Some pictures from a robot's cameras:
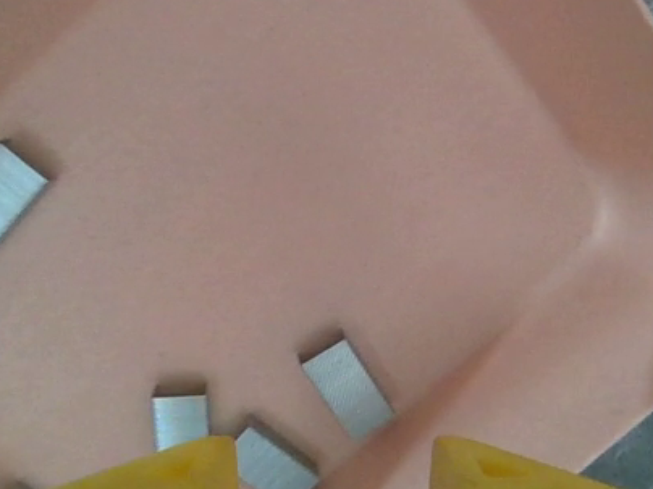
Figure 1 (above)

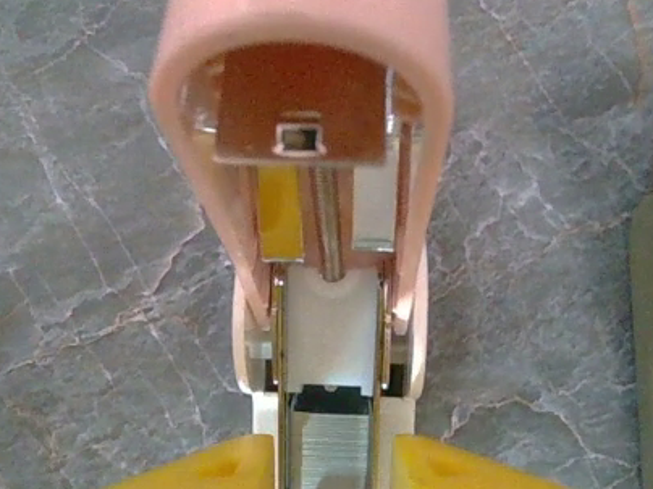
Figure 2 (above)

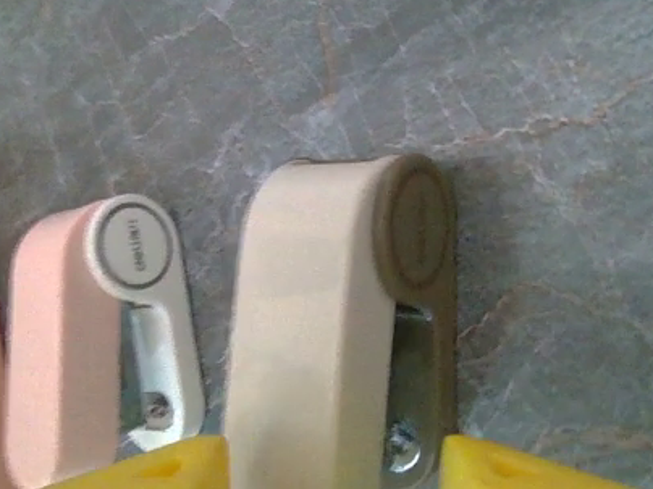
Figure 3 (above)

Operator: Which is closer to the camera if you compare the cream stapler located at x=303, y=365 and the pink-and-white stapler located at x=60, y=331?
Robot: Out of the cream stapler located at x=303, y=365 and the pink-and-white stapler located at x=60, y=331, closest to the camera is the cream stapler.
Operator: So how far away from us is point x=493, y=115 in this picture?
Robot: From where the picture was taken, point x=493, y=115 is about 0.112 meters away.
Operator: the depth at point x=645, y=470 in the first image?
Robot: Measured from the camera, point x=645, y=470 in the first image is 0.175 meters away.
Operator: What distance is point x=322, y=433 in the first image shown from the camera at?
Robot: From where the picture was taken, point x=322, y=433 in the first image shown is about 0.159 meters away.
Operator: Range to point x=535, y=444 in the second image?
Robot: Relative to the camera, point x=535, y=444 in the second image sits at a depth of 0.113 meters.
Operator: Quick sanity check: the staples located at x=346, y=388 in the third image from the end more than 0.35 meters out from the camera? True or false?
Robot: false
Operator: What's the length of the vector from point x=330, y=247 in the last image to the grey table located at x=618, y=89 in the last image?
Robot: The real-world distance between point x=330, y=247 in the last image and the grey table located at x=618, y=89 in the last image is approximately 0.052 meters.
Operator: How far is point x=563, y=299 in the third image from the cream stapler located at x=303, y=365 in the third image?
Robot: The cream stapler located at x=303, y=365 in the third image lies at a distance from point x=563, y=299 in the third image of about 0.047 meters.
